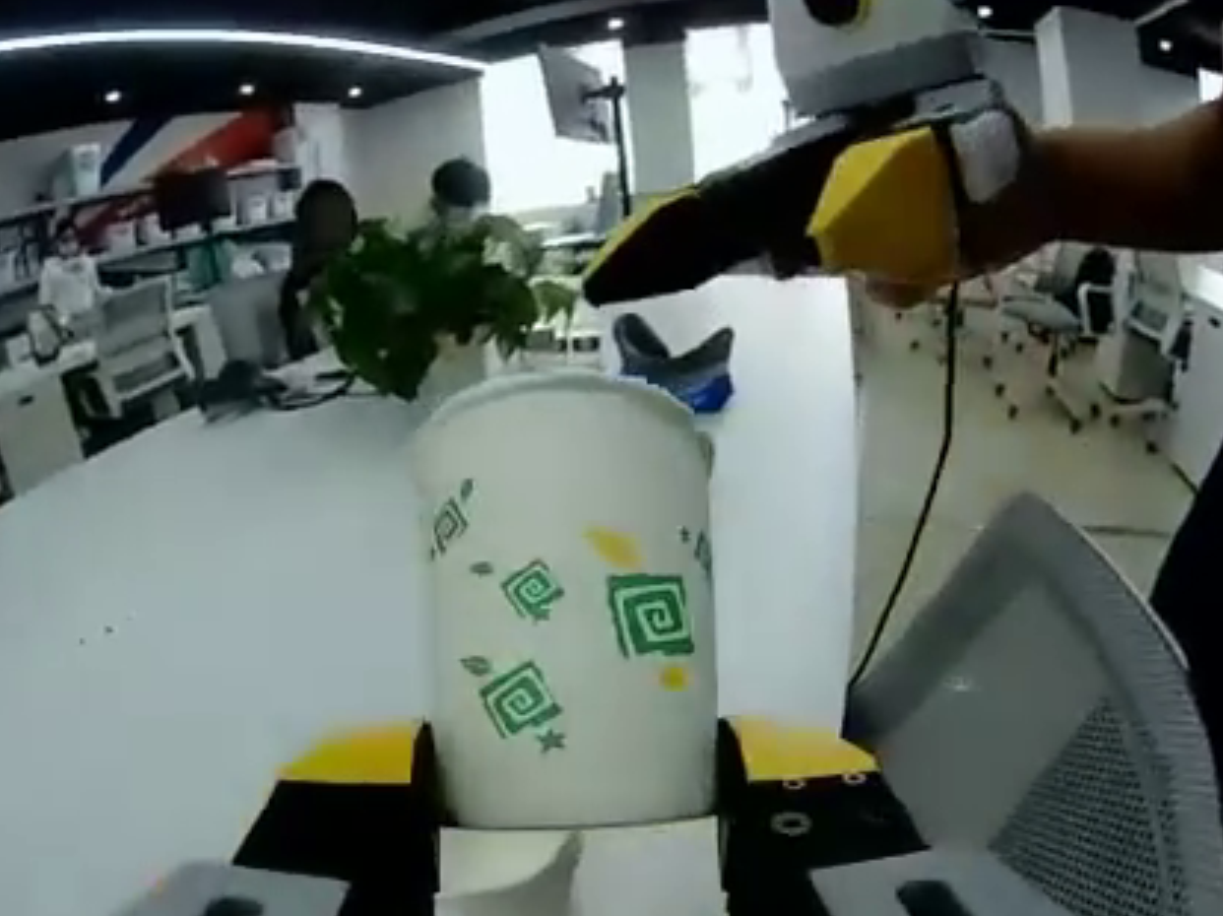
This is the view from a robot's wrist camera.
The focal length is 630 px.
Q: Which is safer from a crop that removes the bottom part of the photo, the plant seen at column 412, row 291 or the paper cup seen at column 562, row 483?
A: the plant
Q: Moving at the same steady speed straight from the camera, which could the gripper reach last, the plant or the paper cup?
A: the plant
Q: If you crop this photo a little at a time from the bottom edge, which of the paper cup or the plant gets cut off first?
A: the paper cup
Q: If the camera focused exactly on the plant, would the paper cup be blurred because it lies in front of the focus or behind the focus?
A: in front of the focus
